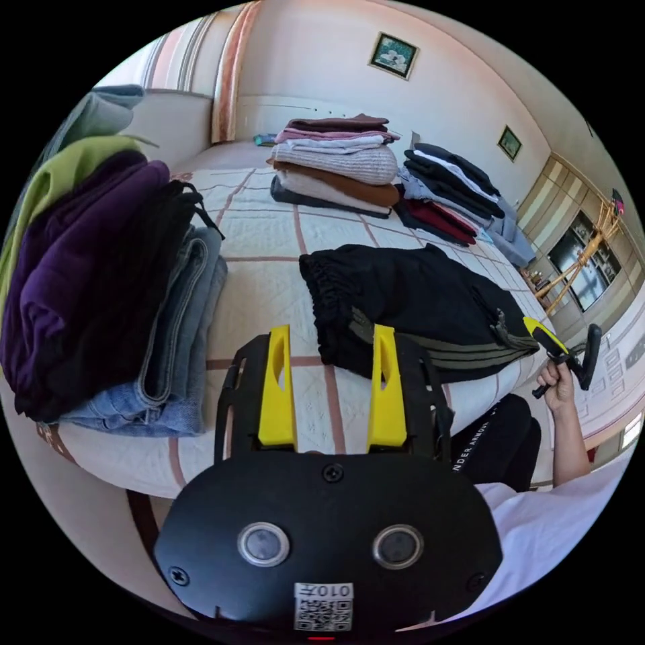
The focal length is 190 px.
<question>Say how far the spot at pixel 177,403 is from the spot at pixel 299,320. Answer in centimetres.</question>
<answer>about 21.8 cm</answer>
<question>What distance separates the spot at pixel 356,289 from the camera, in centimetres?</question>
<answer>about 30.4 cm</answer>
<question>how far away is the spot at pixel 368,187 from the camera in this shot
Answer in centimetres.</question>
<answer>about 52.4 cm</answer>
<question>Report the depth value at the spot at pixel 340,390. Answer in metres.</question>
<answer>about 0.270 m</answer>
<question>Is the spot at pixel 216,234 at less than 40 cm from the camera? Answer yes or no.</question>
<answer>yes</answer>
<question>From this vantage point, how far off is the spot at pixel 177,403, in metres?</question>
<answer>about 0.157 m</answer>
